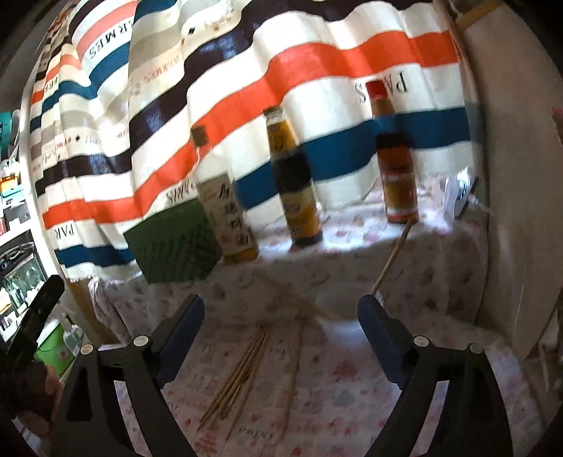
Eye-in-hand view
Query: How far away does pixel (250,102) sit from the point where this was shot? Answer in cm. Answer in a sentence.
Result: I'd say 31.2 cm.
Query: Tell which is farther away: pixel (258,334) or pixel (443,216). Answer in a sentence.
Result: Pixel (258,334), it's more distant.
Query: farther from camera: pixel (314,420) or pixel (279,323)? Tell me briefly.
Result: Pixel (279,323), I'd say.
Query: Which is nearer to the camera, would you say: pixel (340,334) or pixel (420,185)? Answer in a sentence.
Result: The nearer one is pixel (340,334).
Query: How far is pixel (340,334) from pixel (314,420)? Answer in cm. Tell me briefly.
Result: Around 12.8 cm.
